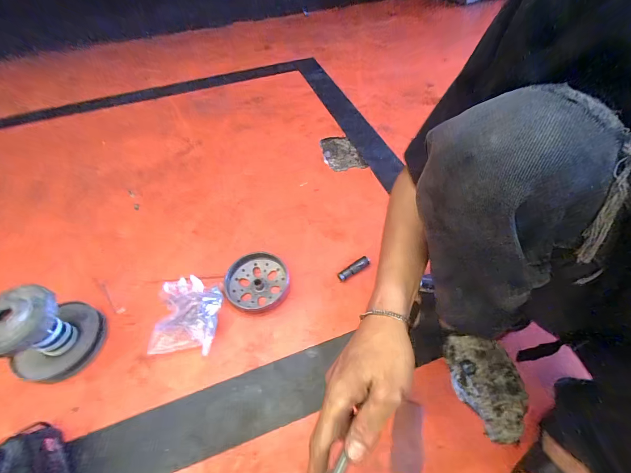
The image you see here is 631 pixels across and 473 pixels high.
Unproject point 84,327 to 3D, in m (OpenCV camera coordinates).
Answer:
(-0.469, 0.185, 0.576)

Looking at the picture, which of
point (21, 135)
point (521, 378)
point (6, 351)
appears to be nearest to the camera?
point (6, 351)

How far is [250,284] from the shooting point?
0.63 metres

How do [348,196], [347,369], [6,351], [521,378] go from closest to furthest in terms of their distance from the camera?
1. [347,369]
2. [6,351]
3. [521,378]
4. [348,196]

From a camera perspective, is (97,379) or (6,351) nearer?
(6,351)

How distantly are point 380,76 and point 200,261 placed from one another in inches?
41.10

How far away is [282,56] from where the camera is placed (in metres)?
1.56

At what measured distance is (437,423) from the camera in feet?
1.53

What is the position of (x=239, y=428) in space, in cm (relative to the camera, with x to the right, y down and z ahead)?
(-12.6, 31.8, 47.1)

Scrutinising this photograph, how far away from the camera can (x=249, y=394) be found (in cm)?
49.6

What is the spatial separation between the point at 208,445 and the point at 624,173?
0.60 metres

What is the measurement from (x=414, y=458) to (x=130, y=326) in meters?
0.58

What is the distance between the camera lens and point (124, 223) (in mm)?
768

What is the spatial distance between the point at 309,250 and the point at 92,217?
62.6cm

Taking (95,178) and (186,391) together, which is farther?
(95,178)

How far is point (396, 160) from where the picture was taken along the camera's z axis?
839mm

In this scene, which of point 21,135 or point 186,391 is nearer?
point 186,391

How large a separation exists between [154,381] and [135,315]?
0.15m

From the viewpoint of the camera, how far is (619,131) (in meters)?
0.16

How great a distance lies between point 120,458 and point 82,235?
555 millimetres

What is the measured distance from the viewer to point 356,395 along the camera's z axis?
0.765 feet

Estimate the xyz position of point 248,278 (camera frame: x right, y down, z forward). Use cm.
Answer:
(-15.0, 9.3, 63.5)

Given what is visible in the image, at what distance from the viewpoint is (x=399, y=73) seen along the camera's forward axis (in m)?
1.26
